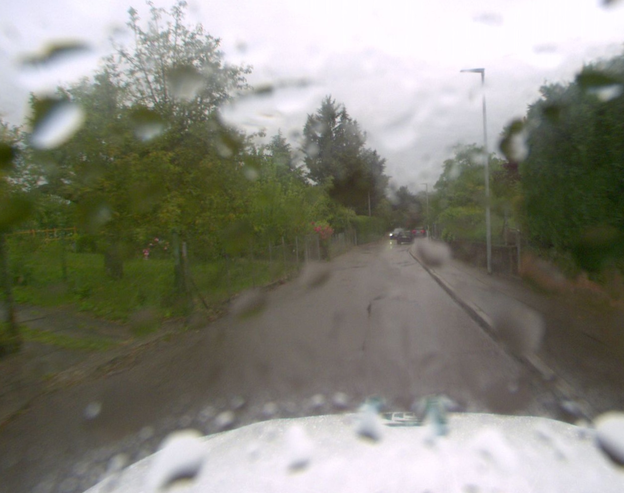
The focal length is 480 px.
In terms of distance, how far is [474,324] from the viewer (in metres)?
7.38

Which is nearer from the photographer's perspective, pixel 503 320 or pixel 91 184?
pixel 503 320

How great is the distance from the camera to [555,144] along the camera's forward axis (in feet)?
22.3

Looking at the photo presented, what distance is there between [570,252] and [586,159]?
2.13 meters

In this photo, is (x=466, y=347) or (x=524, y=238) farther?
(x=524, y=238)

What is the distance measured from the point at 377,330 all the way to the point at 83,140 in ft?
22.0

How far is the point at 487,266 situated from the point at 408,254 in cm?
1501

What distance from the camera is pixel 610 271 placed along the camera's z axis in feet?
20.4

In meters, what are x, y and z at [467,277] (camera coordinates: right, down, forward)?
(4.58, 0.90, 13.37)

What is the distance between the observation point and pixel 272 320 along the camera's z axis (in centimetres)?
860

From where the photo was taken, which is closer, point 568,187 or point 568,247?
point 568,187

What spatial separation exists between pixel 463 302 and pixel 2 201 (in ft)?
25.5

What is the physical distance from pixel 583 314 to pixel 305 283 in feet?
30.1

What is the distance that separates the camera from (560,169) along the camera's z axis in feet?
23.0

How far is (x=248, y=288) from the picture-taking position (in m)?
12.6

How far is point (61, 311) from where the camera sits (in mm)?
8469

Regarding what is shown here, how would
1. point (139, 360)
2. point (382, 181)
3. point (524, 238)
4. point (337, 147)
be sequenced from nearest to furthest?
1. point (139, 360)
2. point (524, 238)
3. point (337, 147)
4. point (382, 181)

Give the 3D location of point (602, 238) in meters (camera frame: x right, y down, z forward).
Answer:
(4.18, -0.11, 6.25)

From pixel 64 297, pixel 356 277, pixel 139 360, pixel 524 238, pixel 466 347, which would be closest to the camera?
pixel 466 347

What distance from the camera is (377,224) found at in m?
55.9

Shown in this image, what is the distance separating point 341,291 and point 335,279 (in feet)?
11.3

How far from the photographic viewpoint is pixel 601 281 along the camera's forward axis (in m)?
6.47

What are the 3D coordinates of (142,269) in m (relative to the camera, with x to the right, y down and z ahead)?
(-5.23, 0.70, 16.72)
